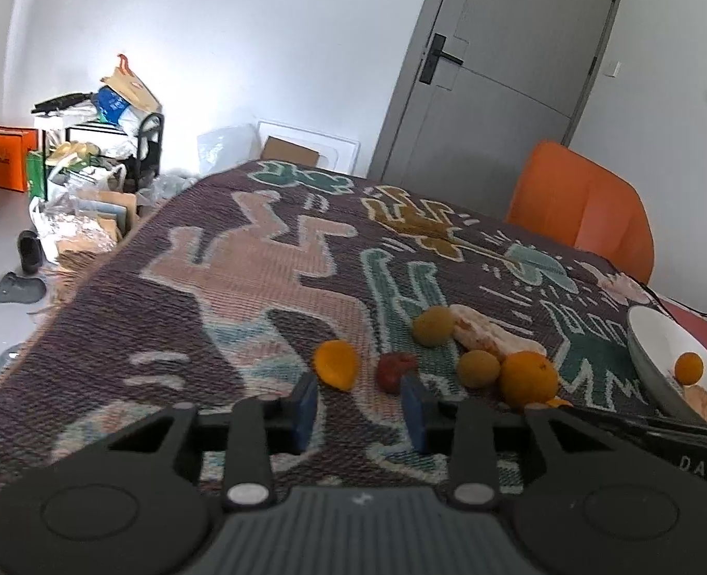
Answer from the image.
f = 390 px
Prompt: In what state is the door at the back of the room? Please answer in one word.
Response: Shut.

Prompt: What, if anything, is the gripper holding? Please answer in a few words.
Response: Nothing at all.

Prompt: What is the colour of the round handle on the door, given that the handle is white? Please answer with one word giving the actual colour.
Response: Black.

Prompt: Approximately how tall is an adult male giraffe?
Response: An adult male giraffe is typically about five to five and a half metres tall.

Prompt: Ranking the small orange at (689, 367) and pixel (127, 37) by distance from the camera, which comes out farther?
Response: Pixel (127, 37).

Prompt: Can you measure pixel (366, 106) to the grey door at (496, 63)?
Response: 628 mm.

Prompt: does the orange chair at (582, 208) exceed 500 mm in distance from the camera
True or false?
Response: True.

Prompt: Pixel (432, 217) — depth?
Response: 477 mm.

